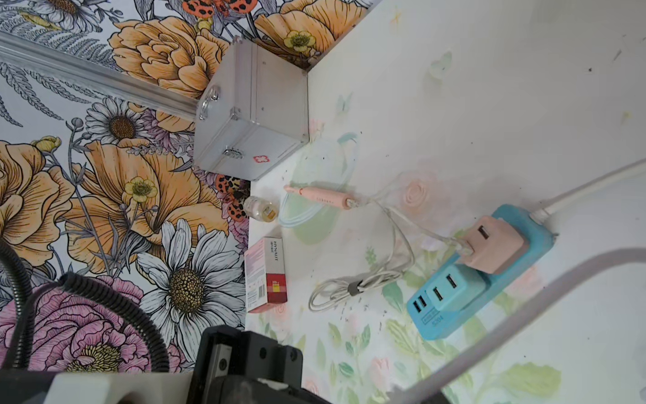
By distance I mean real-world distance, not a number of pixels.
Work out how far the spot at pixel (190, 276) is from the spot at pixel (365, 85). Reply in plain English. It comes to 594mm.
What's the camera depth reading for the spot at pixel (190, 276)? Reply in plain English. The spot at pixel (190, 276) sits about 776mm away.
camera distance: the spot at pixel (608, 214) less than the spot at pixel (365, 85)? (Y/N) Y
